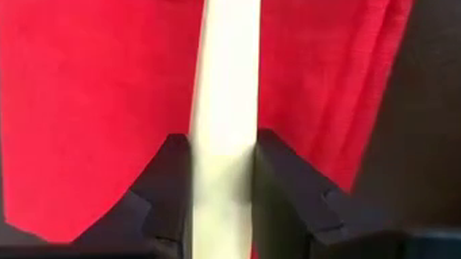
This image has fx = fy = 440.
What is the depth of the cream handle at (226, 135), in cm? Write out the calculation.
Real size ≈ 1.4 cm
Endpoints: (189, 134), (254, 137)
Apparent size = √((254 − 189)² + (137 − 134)²) = 65 px
Distance from the camera = focal length × real size ÷ apparent size = 440 × 1.4 ÷ 65 = 9.5 cm
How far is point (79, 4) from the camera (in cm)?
12.9
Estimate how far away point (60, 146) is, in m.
0.150
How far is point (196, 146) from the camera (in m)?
0.097
